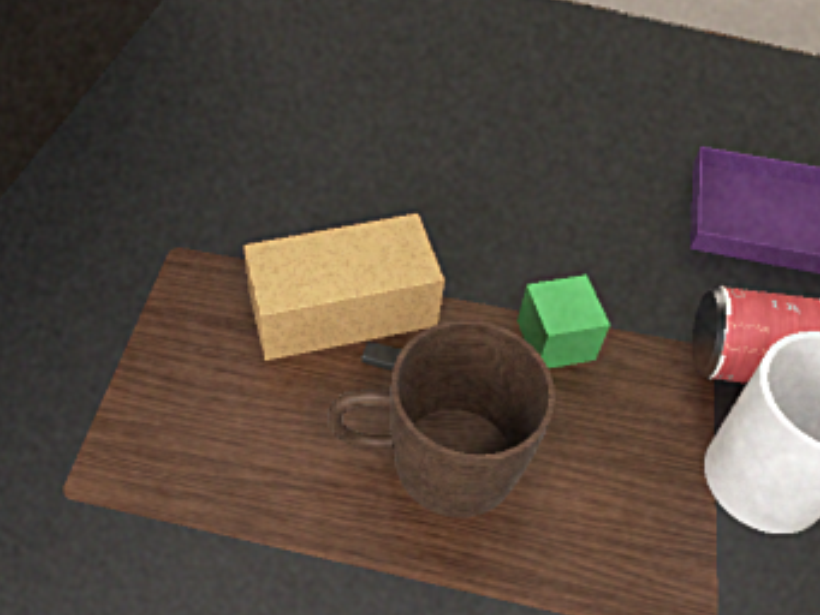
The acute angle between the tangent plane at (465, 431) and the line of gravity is 90°.
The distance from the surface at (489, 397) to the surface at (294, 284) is 157 mm.
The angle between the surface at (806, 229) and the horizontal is 0°.
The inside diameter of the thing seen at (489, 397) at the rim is 91 mm.
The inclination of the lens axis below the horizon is 54°.
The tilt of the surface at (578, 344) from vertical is 0°.
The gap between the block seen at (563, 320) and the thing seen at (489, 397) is 51 mm.
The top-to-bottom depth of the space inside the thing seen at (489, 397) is 95 mm.
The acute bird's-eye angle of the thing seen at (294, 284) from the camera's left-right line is 16°.
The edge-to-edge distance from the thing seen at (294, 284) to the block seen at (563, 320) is 62 mm.
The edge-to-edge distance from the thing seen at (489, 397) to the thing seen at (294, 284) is 63 mm.
